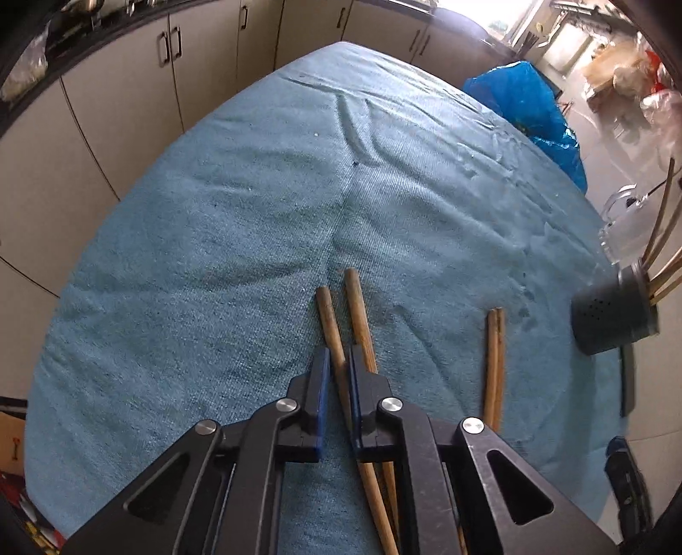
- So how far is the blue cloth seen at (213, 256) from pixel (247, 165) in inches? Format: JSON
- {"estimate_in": 2.8}
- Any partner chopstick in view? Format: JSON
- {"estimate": true}
